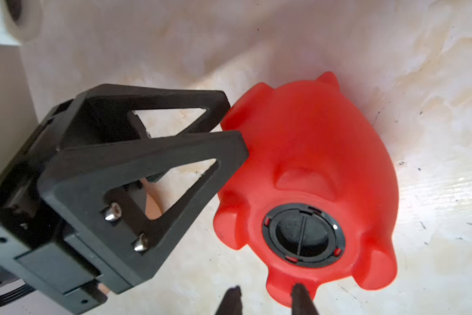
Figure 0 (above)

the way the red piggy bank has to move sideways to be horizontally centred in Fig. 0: left.
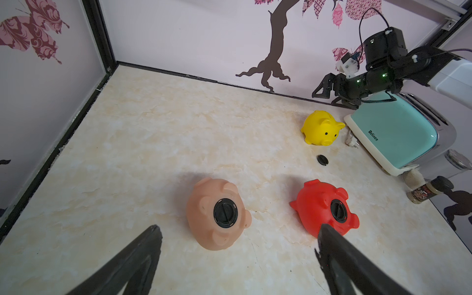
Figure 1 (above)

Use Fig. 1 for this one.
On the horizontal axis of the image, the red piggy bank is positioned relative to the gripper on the right.
